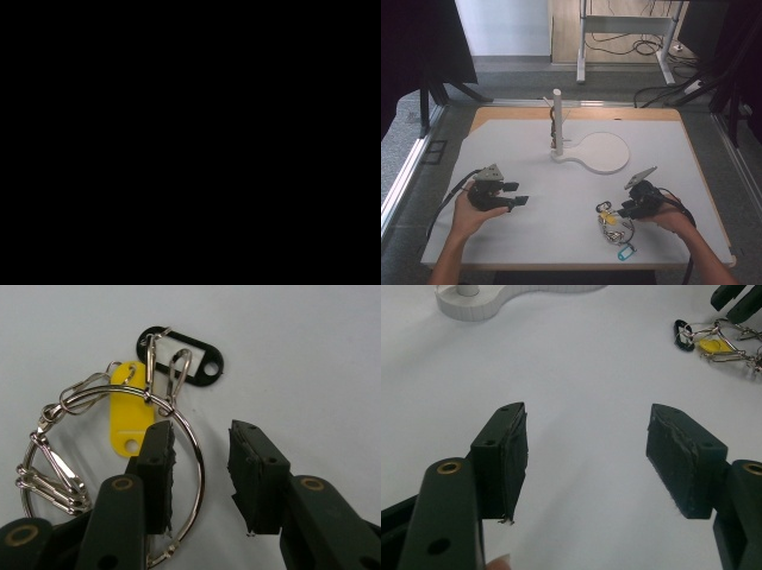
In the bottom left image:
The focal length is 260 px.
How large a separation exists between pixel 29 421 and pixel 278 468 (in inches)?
5.16

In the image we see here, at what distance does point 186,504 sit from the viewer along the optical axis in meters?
0.123

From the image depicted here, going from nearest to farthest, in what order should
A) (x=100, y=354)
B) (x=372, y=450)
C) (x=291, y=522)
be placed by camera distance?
(x=291, y=522)
(x=372, y=450)
(x=100, y=354)

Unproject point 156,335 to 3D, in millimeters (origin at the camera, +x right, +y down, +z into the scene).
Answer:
(-17, -47, 131)

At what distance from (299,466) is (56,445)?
12.2 cm

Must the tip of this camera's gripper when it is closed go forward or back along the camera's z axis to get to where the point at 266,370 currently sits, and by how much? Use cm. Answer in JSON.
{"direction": "forward", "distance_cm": 2.0}

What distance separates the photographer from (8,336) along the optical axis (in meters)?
0.149

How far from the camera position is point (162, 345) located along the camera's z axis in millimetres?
135

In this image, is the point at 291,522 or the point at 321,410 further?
the point at 321,410

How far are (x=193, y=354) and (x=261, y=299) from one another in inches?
1.91

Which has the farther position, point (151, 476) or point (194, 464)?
point (194, 464)

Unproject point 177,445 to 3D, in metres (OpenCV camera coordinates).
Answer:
(-0.006, 0.009, 0.128)

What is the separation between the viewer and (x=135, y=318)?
5.66 inches

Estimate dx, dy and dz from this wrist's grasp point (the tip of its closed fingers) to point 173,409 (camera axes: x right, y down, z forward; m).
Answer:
(-0.012, -0.015, 0.004)

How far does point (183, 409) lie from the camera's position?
132 millimetres

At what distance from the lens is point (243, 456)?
8.4 centimetres

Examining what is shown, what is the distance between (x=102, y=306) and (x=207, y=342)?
65mm

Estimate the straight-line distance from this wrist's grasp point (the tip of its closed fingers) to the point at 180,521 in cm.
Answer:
4.0

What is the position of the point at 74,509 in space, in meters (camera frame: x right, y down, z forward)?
(-0.056, 0.040, 0.122)

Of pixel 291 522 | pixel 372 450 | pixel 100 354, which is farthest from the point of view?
pixel 100 354

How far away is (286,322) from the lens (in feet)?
0.447

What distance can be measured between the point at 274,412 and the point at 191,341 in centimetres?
5.5

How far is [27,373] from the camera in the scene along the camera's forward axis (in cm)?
14.3

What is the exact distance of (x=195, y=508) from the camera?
0.118m

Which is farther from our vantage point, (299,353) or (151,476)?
(299,353)

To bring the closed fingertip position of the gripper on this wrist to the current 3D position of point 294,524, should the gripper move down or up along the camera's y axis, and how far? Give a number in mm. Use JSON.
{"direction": "down", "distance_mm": 19}

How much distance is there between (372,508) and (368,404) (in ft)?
0.157
